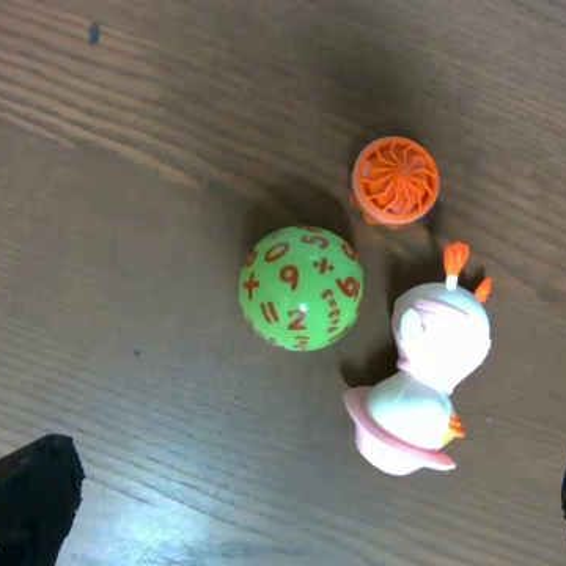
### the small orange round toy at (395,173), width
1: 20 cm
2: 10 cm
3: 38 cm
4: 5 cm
4: 5 cm

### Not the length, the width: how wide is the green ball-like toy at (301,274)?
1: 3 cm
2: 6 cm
2: 6 cm

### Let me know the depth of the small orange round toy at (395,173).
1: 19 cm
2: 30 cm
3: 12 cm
2: 30 cm

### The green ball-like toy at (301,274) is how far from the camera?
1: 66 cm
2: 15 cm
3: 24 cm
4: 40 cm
3: 24 cm

